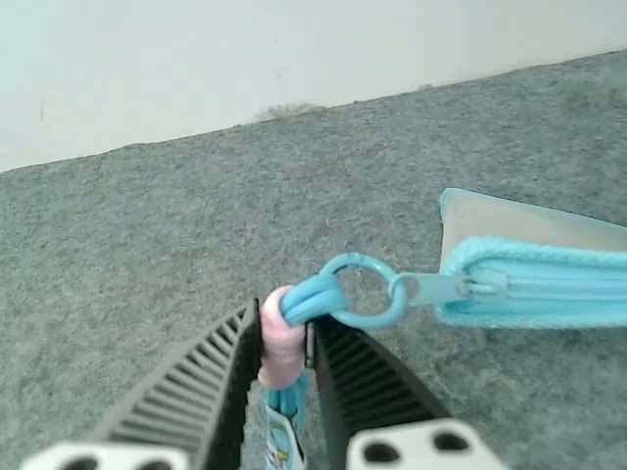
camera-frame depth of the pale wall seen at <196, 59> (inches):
14.8
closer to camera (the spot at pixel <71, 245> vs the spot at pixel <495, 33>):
spot at pixel <71, 245>
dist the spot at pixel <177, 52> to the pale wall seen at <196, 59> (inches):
0.6
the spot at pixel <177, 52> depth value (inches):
14.6
